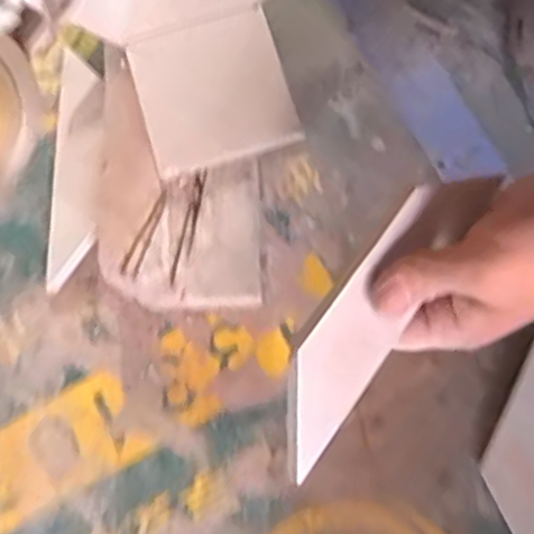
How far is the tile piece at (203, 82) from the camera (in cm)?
49.5
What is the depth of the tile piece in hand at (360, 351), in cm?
34.9
